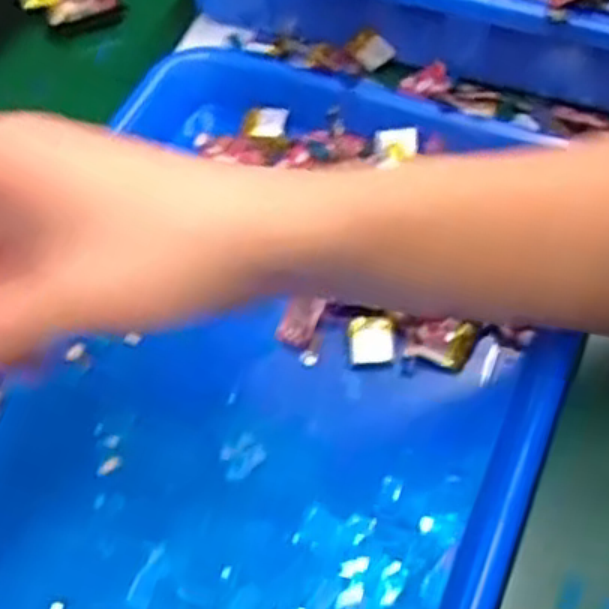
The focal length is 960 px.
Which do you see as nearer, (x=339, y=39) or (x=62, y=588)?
(x=62, y=588)

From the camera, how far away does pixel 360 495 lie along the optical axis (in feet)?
1.295

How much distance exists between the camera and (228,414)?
418 millimetres

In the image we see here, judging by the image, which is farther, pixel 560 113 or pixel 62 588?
pixel 560 113

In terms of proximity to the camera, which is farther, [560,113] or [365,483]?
[560,113]

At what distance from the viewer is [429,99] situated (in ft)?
1.597

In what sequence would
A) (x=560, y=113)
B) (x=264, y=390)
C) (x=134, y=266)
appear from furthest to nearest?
1. (x=560, y=113)
2. (x=264, y=390)
3. (x=134, y=266)

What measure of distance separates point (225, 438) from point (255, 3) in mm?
257

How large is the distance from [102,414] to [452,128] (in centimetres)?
21.6

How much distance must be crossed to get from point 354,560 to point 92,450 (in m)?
0.121

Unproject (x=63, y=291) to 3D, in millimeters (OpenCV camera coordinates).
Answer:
(-72, -3, 302)

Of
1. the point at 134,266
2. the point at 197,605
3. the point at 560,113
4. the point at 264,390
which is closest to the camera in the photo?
the point at 134,266

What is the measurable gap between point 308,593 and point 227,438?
7.9 cm

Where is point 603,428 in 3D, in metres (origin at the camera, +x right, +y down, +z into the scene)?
(0.133, 0.055, 0.414)

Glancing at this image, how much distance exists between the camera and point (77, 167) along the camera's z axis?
304mm

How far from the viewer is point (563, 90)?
0.508 meters

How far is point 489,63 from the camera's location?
0.513 meters

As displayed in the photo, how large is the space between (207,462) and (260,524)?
3.6cm

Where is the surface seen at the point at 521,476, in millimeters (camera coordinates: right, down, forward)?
(87, 69, 378)

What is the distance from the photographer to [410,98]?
482mm

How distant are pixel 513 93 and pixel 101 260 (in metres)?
0.291

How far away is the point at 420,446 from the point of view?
406mm

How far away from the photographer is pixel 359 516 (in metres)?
0.387
